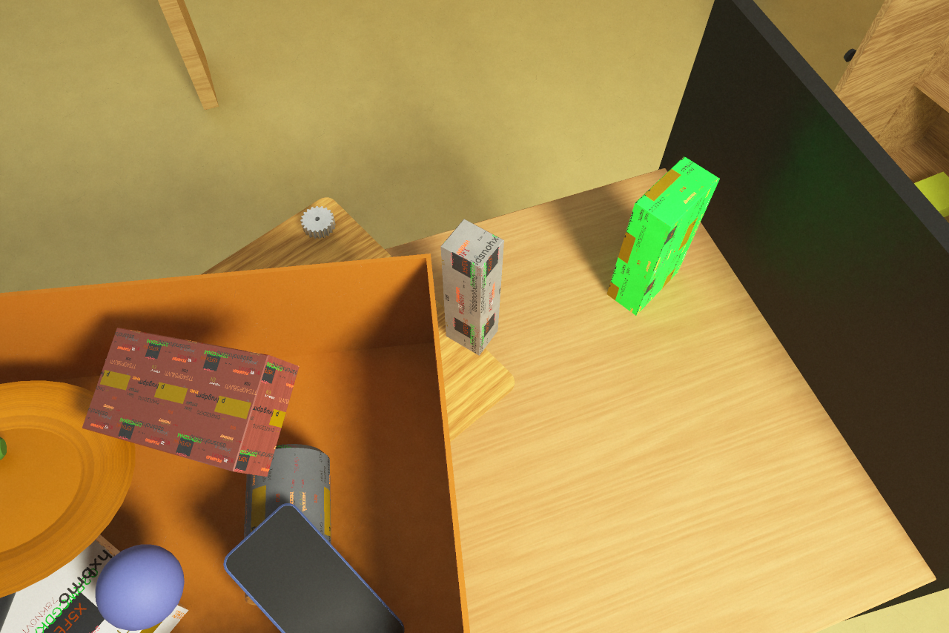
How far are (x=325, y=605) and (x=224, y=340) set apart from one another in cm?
30.0

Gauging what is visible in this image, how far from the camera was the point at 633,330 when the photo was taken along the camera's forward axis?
83.3 cm

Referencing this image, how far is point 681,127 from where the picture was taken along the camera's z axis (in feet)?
2.92

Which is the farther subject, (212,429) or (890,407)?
(890,407)

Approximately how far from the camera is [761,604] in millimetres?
683

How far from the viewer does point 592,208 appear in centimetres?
92.4

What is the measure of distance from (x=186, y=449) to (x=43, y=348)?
28.3 centimetres

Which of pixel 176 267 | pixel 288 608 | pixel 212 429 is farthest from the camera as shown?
pixel 176 267

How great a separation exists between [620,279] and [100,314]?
54.2cm

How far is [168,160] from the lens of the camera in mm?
1945

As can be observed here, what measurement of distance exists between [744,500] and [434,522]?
0.32m

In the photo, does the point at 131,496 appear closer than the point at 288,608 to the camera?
No

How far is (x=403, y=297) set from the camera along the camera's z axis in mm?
728

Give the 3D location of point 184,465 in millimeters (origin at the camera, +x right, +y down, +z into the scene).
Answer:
(-299, 154, 743)

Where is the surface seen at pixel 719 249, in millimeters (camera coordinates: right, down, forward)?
(304, -83, 891)

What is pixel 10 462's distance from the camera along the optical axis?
0.63 meters

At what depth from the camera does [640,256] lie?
2.494 ft

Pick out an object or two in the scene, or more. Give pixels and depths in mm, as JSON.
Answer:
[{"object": "box", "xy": [193, 399], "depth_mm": 573}]
